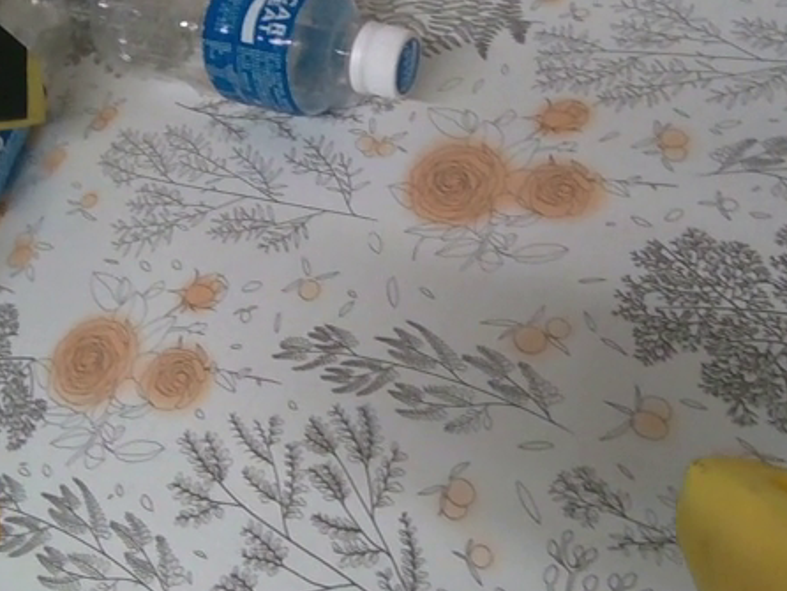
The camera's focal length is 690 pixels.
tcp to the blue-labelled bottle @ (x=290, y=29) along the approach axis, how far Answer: Looks like 22.7 cm.
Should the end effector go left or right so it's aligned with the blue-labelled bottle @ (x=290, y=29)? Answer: Left, that's it.
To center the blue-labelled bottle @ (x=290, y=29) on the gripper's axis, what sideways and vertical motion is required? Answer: You'd move 1.5 cm left and 2.7 cm up.
